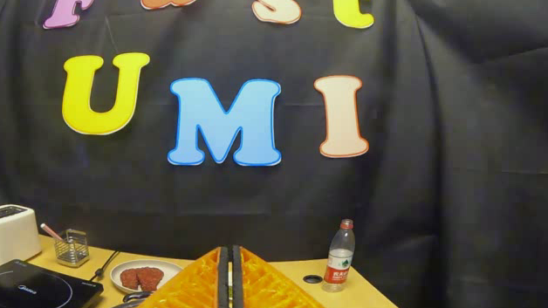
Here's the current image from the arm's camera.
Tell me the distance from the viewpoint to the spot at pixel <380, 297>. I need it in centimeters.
59.0 centimeters
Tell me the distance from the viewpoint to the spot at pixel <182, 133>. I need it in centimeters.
84.6 centimeters
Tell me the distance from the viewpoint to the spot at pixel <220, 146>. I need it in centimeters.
86.4 centimeters
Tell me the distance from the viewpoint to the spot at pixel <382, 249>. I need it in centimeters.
91.4 centimeters
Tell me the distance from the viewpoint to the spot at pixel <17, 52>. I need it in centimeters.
67.9 centimeters
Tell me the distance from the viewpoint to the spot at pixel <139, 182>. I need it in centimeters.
82.6 centimeters
